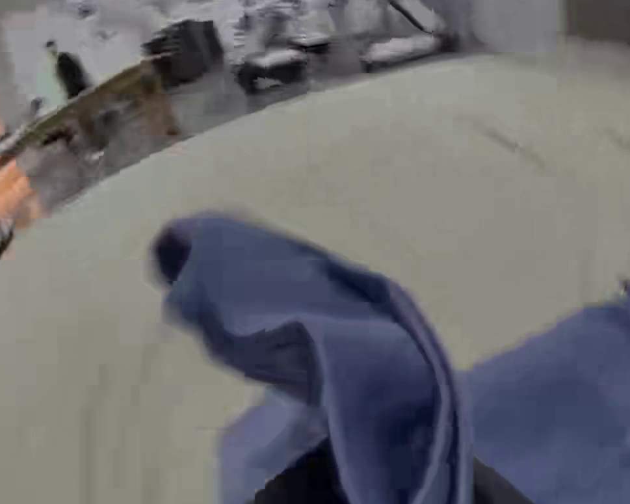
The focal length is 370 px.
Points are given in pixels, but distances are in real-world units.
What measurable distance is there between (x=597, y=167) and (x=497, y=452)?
0.353 metres

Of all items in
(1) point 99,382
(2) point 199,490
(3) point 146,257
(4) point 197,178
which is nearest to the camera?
(2) point 199,490

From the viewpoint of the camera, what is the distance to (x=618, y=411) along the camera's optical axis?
0.376ft

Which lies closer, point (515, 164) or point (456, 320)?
point (456, 320)

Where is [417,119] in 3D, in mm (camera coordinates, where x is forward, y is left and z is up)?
(561, -160, 217)

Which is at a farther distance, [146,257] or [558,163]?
[146,257]

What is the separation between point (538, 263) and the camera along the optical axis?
0.827ft

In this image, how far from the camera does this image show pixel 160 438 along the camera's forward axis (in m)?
0.253

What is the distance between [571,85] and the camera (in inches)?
20.24

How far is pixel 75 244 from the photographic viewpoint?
2.327 feet

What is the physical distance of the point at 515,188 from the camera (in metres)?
0.336

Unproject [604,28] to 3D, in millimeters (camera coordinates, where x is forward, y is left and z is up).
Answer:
(706, -795, 672)

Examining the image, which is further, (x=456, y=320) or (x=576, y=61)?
(x=576, y=61)

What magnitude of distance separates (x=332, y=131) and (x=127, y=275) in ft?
1.357

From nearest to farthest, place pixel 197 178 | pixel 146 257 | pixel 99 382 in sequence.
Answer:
pixel 99 382, pixel 146 257, pixel 197 178

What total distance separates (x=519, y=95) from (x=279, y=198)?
0.441 metres

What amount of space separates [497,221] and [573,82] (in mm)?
474

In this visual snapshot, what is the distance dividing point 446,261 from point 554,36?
1.065 meters

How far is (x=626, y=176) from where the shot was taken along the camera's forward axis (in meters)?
0.289

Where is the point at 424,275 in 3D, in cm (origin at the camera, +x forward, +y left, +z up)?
(28.9, -8.9, -1.9)

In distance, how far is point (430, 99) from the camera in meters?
0.630

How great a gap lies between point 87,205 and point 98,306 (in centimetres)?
62.7

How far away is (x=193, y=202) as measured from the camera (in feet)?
1.961
